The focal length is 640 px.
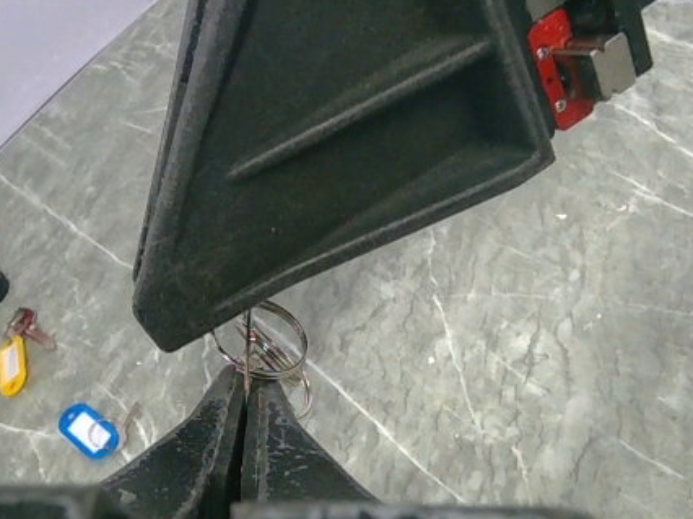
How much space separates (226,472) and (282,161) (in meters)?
0.055

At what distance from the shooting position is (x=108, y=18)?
2.305 ft

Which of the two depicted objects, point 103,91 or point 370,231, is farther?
point 103,91

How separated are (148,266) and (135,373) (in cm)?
29.8

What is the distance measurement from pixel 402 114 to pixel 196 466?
0.231 feet

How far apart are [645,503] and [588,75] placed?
254 mm

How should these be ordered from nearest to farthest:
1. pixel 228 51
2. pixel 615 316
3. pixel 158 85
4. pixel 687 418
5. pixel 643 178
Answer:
pixel 228 51, pixel 687 418, pixel 615 316, pixel 643 178, pixel 158 85

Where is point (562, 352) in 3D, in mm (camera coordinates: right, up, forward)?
(116, -51, 356)

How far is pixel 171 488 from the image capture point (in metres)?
0.077

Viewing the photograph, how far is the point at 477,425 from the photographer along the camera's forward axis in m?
0.334

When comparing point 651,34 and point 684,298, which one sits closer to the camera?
point 684,298

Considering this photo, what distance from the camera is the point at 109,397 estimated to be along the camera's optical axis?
1.238 feet

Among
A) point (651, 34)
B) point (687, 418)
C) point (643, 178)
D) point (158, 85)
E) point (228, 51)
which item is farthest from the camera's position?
point (158, 85)

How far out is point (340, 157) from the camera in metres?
0.117

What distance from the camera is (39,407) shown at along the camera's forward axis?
380 mm

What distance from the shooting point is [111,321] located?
41.9cm

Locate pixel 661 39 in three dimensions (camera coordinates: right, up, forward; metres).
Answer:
(0.239, 0.167, 0.527)

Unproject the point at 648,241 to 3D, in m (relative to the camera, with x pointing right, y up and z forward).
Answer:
(0.178, 0.010, 0.398)

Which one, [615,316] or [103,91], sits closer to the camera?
[615,316]

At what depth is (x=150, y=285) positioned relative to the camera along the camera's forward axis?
115 millimetres

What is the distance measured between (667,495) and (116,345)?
1.052 feet

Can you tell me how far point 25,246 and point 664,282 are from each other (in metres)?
0.447

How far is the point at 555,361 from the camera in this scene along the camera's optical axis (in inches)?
13.89
